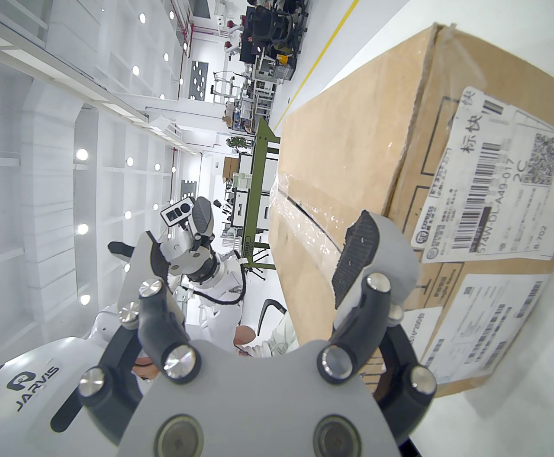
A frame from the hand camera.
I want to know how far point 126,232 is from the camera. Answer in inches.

201.3 inches

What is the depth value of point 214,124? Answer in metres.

5.487 metres

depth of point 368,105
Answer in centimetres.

10.7 centimetres

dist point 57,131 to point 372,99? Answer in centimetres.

533.7 centimetres

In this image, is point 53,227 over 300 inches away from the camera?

no

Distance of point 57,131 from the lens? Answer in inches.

135.2 inches

